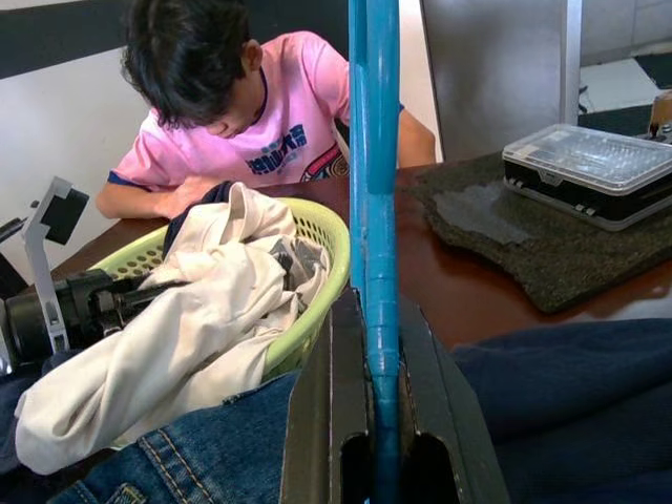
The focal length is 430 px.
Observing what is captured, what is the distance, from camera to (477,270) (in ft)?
1.283

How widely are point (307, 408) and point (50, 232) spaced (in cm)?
29.7

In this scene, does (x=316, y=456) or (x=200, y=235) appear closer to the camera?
(x=316, y=456)

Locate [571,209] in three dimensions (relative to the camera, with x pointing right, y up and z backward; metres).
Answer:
(0.223, 0.035, -0.404)

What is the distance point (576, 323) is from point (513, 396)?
7.8cm

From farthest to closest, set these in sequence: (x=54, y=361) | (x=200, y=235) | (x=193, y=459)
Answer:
(x=200, y=235) > (x=54, y=361) > (x=193, y=459)

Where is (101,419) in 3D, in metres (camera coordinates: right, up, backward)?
(-0.118, -0.087, -0.210)

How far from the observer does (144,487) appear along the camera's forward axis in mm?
177

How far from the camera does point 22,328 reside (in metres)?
0.279

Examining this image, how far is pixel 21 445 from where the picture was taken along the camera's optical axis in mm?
201

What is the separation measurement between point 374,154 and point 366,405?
0.046m

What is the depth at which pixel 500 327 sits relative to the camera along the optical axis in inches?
12.97

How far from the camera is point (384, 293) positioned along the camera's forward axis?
7.9 centimetres

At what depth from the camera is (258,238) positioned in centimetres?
39.1

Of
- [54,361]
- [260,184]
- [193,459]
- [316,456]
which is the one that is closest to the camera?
[316,456]

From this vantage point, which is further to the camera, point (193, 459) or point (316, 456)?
point (193, 459)

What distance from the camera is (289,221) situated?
40.9 centimetres

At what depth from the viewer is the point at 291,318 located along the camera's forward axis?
1.037ft

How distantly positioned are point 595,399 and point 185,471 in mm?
193

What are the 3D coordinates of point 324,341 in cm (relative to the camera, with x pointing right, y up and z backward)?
(-0.3, -1.9, -8.4)

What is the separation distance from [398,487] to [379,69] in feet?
0.242

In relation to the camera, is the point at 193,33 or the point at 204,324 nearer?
the point at 204,324

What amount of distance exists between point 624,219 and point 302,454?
1.299ft
